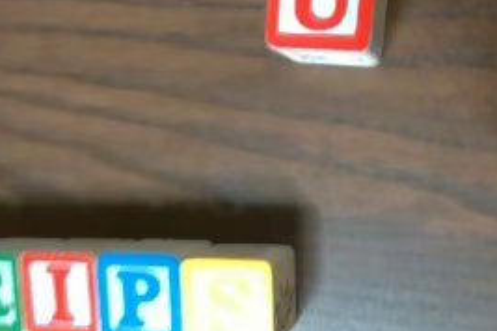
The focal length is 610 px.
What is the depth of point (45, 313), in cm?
20.7
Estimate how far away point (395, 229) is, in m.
0.202
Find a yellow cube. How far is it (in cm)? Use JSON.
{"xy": [239, 281], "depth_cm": 18.7}
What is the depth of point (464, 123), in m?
0.191
